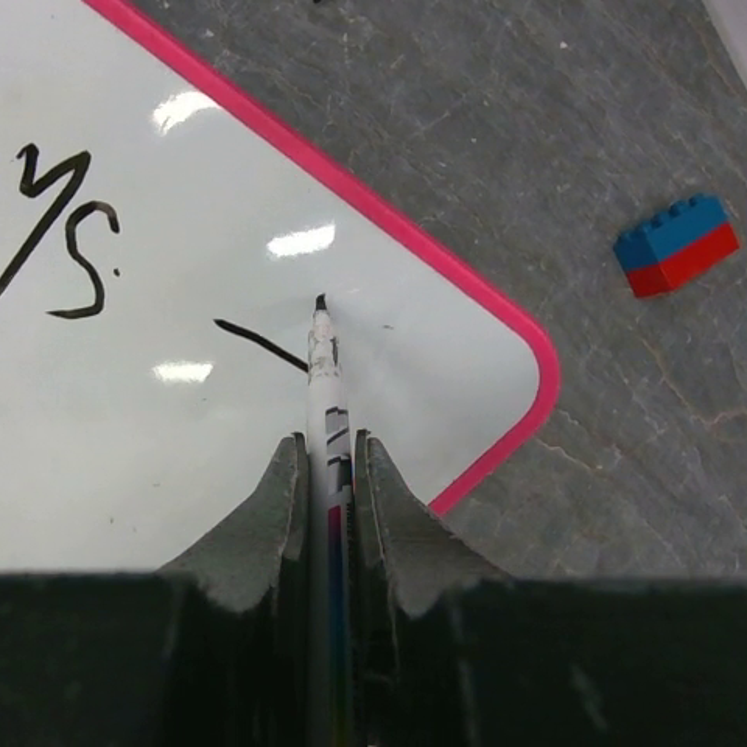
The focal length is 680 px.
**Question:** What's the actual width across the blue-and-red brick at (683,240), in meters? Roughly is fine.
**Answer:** 0.04 m

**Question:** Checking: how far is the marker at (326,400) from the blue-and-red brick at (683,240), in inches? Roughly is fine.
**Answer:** 14 in

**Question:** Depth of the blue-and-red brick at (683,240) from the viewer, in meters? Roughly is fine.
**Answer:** 0.42 m

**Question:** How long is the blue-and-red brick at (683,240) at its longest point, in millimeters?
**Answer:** 69 mm

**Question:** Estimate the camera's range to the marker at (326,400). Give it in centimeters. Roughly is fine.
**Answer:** 15 cm

